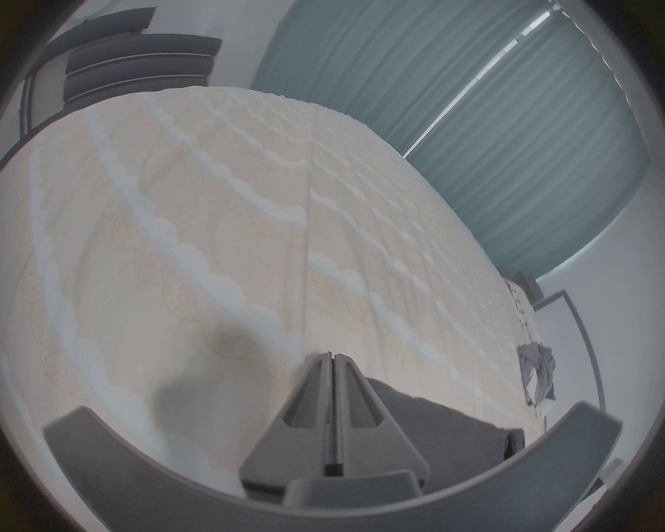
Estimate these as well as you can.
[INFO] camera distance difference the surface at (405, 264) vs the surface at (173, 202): 4.8 inches
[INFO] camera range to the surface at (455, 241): 19.2 inches
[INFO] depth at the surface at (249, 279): 4.0 inches
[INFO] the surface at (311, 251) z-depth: 5.6 inches
